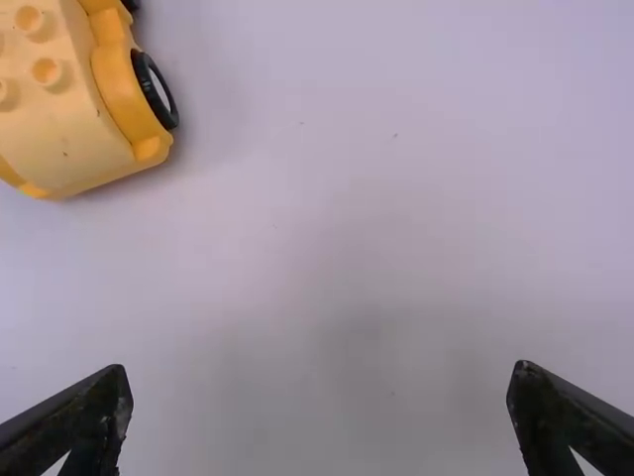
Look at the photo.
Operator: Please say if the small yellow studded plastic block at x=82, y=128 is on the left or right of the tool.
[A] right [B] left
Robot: B
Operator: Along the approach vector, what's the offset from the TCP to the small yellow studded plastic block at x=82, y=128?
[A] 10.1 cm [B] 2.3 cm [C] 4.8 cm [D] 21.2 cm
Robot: C
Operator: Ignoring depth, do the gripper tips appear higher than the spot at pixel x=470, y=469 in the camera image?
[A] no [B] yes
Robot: B
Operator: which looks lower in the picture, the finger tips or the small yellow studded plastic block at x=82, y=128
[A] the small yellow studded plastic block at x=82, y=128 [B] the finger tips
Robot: B
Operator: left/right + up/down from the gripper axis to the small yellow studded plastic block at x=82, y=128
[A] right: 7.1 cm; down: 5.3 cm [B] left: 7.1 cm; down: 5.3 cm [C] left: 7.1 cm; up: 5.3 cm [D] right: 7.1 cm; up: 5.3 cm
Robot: C
